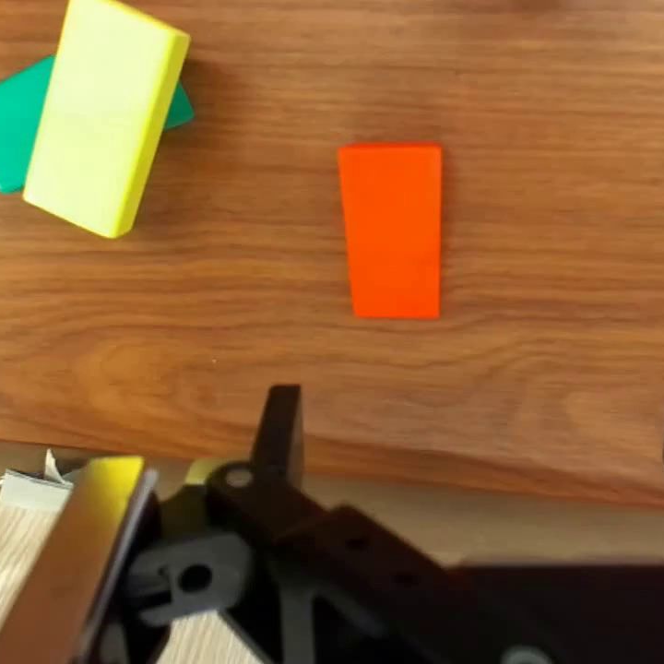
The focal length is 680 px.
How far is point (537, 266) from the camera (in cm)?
22.8
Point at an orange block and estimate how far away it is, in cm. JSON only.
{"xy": [393, 231], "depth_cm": 21.3}
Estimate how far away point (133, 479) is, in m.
0.110
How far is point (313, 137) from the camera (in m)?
0.223
